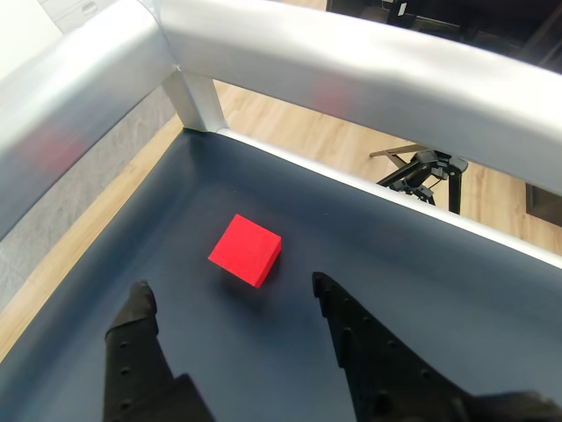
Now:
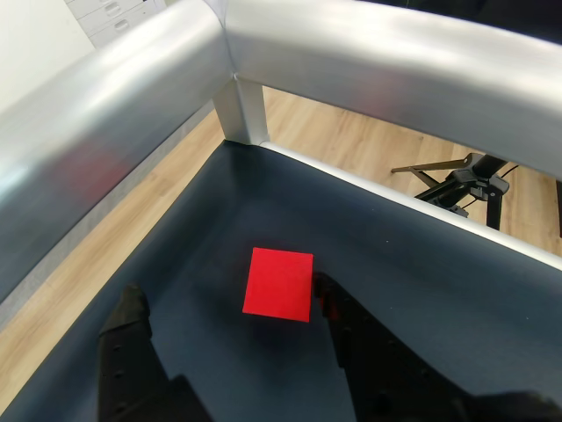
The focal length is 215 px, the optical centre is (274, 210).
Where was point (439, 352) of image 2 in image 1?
[362, 302]
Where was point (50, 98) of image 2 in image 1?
[3, 96]
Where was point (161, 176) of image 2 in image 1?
[140, 167]
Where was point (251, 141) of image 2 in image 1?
[207, 129]
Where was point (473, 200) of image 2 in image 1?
[437, 180]
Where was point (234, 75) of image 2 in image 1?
[177, 66]
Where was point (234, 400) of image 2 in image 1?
[190, 350]
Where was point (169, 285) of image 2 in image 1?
[134, 261]
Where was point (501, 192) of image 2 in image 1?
[460, 171]
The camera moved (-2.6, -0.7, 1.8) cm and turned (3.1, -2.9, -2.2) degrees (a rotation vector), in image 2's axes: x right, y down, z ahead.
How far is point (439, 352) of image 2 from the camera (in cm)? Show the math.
Same point in image 1: (362, 302)
Lens distortion: small
Corrected for the turn = (362, 302) rotated by (-3.1, 2.9, 2.2) degrees = (373, 322)
Parallax in x = 373 − 439 = -66 px
Pixels from centre = 373 − 274 = 99 px
Depth = (focal length × move right − pixels from centre × move ahead) ÷ parallax = (215 × (-2.6) − 99 × 1.8) ÷ (-66) = (-559 − 178.2) ÷ (-66) = -737.2 ÷ (-66) = 11.2 cm
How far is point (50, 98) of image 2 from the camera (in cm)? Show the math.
Same point in image 1: (3, 96)
Lens distortion: too large to triangulate
Depth ≈ 7.2 cm
